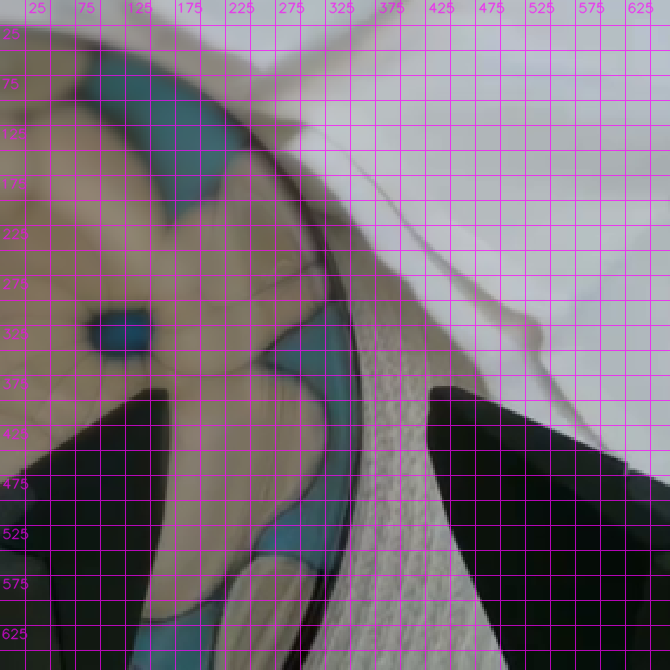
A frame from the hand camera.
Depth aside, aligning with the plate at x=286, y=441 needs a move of 0 mm to the left and 20 mm down.
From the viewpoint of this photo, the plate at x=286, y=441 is 139 mm away.
